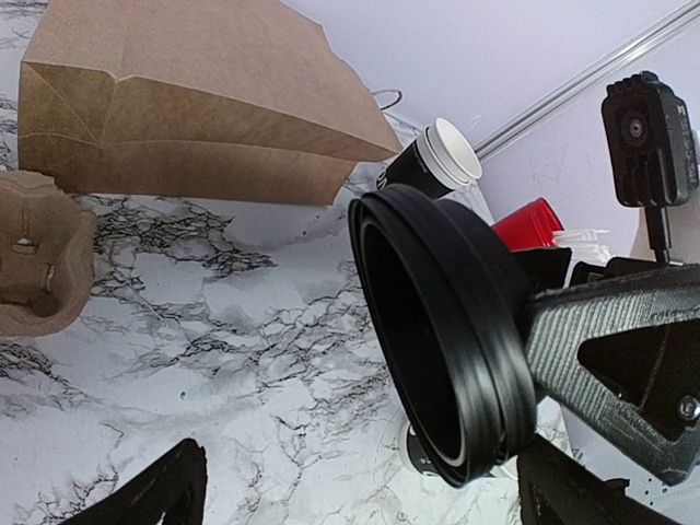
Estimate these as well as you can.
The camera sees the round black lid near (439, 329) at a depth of 6.7cm.
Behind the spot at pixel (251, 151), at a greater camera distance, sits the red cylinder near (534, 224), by 18.7cm.
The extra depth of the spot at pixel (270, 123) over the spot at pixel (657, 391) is 16.7cm.
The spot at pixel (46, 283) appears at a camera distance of 18.4cm.
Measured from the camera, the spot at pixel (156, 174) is 25.2cm away.
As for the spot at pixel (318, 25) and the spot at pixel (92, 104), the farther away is the spot at pixel (318, 25).
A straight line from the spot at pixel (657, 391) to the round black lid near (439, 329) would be 7.7cm long.
